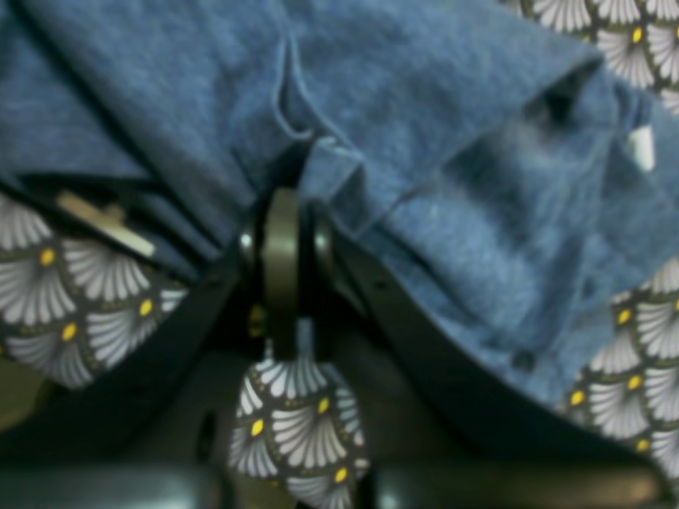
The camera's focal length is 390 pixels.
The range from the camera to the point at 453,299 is 14cm.
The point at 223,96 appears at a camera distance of 12cm.
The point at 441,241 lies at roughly 13cm from the camera.
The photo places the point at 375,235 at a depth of 13cm.
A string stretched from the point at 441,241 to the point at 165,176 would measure 9cm.
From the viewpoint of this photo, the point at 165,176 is 11cm away.
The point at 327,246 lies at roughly 10cm from the camera.
